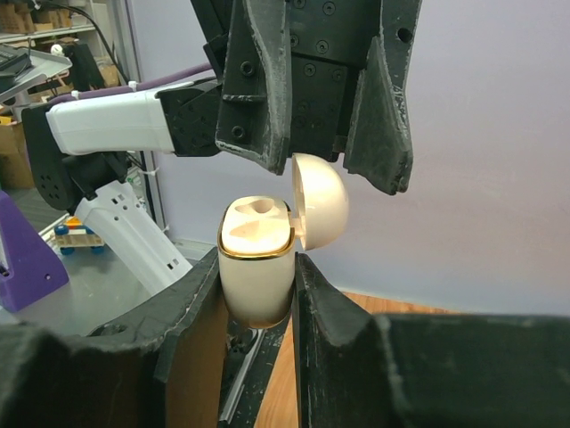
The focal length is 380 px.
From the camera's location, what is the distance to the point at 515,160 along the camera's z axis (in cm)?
59.7

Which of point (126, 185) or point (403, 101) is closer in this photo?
point (403, 101)

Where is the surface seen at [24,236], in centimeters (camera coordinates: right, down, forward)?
(-45.2, 3.9, 64.9)

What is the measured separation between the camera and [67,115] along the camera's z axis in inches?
15.18

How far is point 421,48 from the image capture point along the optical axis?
555 millimetres

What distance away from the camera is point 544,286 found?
0.69m

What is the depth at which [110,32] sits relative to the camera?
64.0 cm

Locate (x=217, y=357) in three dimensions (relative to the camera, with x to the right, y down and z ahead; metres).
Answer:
(-0.019, 0.041, 0.110)

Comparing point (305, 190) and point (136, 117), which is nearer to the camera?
point (305, 190)

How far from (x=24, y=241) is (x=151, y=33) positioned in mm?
421

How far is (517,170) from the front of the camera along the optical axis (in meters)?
0.60

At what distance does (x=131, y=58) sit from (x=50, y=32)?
13.325 ft

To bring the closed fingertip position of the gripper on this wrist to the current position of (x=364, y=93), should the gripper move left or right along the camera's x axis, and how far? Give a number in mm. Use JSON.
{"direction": "right", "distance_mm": 43}

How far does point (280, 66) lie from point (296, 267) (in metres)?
0.07

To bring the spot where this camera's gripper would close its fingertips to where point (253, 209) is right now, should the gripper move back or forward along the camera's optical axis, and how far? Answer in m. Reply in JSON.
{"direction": "back", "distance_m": 0.031}

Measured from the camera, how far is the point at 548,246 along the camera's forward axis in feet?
2.13

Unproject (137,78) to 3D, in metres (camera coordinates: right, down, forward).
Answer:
(-0.265, -0.242, 0.676)

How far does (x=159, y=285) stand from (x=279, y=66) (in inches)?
15.29

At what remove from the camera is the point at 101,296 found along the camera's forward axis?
0.71 m

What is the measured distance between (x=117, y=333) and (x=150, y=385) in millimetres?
17

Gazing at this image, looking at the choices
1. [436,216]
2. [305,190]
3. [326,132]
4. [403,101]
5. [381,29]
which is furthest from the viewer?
[436,216]

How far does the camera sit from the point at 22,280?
660 millimetres

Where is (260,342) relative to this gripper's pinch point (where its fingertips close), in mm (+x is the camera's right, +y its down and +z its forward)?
(-31, 194, 478)

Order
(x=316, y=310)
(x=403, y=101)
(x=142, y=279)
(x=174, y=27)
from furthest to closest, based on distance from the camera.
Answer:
(x=174, y=27)
(x=142, y=279)
(x=403, y=101)
(x=316, y=310)

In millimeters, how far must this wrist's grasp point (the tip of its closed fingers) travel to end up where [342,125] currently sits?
90

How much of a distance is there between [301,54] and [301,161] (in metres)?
0.09
